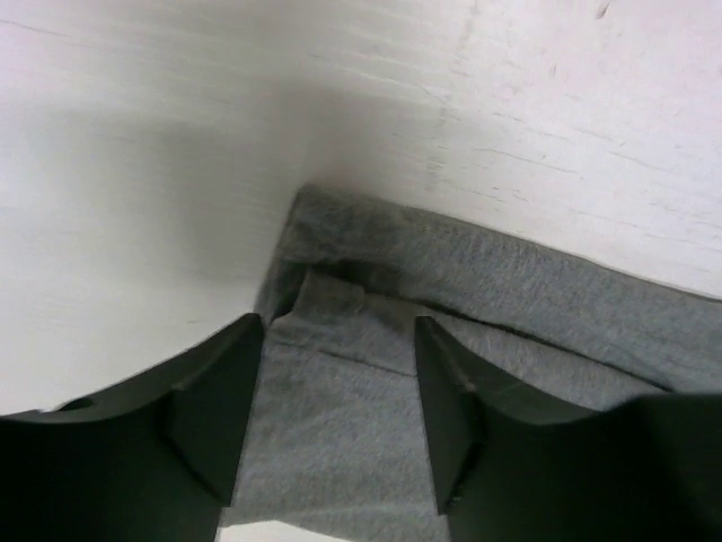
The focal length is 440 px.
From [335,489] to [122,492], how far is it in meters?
0.194

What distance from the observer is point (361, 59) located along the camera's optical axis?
0.373 feet

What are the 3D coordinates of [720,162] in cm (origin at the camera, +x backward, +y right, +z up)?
(-14.1, 11.8, 3.6)

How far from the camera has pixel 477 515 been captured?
0.246 ft

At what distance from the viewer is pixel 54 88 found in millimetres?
115

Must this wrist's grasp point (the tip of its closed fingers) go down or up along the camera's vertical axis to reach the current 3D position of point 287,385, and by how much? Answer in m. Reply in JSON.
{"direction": "down", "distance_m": 0.030}

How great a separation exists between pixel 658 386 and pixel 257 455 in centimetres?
20.1

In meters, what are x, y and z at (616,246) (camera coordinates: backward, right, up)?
(-0.163, 0.098, 0.011)

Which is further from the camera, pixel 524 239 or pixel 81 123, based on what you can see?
pixel 524 239

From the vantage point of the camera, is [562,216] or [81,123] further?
[562,216]

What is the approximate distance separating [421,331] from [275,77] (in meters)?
0.082

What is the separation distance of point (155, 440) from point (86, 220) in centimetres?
10.1

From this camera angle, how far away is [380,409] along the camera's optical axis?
0.206 m

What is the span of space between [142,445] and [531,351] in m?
0.163

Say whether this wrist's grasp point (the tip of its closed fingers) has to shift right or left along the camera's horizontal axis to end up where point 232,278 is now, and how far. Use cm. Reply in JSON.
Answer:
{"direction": "left", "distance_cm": 3.9}

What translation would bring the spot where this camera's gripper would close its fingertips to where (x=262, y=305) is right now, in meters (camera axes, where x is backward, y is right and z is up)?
(-0.023, -0.030, 0.005)

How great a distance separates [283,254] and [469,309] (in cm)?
7.7

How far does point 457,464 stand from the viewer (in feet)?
0.281

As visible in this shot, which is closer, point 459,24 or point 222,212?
point 459,24

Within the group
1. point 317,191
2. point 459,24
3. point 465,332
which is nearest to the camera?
point 459,24

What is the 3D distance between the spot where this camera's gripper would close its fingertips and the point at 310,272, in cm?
2.1

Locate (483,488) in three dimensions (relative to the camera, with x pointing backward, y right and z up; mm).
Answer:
(-70, 21, -34)

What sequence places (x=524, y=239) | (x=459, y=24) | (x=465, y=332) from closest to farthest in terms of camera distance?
(x=459, y=24) < (x=524, y=239) < (x=465, y=332)

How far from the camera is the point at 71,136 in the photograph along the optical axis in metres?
0.124

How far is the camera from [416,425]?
215mm

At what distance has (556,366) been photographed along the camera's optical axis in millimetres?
197

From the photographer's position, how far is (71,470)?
0.175 feet
